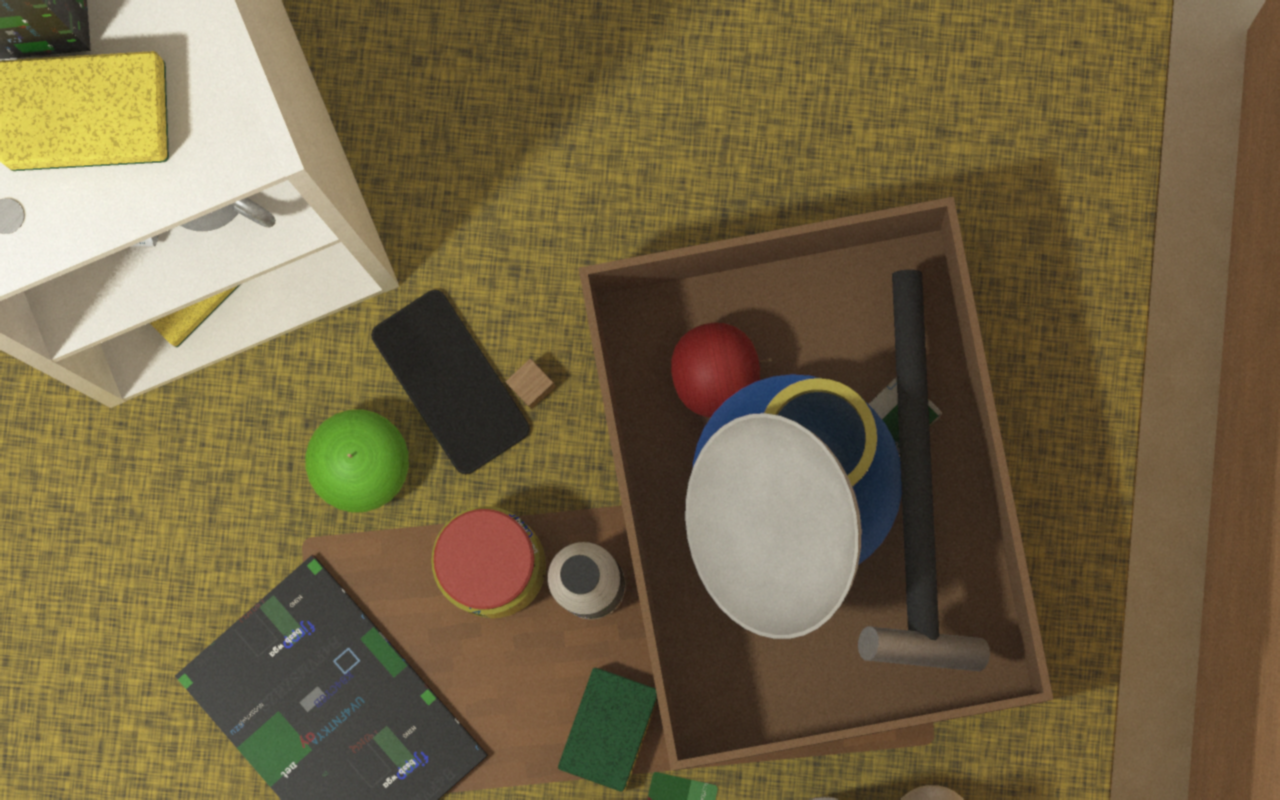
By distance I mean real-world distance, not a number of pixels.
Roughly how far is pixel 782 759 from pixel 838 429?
27.1 centimetres

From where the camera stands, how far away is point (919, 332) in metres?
2.636

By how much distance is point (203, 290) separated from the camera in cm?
244.3

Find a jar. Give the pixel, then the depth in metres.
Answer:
(488, 562), 2.590 metres

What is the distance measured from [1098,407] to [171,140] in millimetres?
861

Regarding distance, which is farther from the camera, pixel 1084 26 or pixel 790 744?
pixel 1084 26

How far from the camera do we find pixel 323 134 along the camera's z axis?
2551 mm

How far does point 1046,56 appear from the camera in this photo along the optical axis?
2712mm

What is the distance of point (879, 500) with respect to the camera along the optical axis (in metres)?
2.623

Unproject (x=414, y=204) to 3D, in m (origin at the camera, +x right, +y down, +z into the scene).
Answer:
(-0.187, -0.162, 2.722)

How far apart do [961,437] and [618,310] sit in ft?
0.982

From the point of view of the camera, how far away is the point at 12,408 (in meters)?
2.719

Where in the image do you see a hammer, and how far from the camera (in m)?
[917,507], 2.597 m

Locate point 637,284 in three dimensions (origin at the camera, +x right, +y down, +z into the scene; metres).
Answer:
(-0.002, -0.094, 2.687)

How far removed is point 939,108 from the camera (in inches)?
106.74

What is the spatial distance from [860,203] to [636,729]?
1.539ft

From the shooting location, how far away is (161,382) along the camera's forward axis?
2.702 metres
